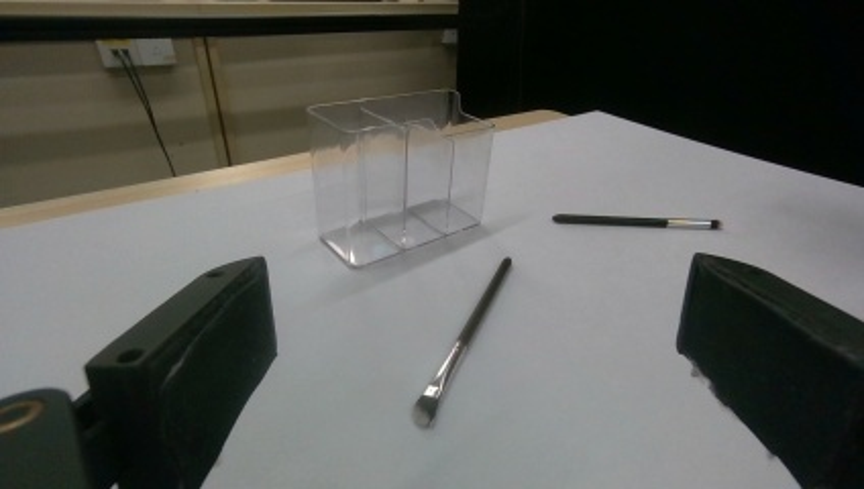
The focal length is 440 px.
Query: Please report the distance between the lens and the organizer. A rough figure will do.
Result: 296 millimeters
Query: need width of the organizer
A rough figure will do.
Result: 133 millimeters
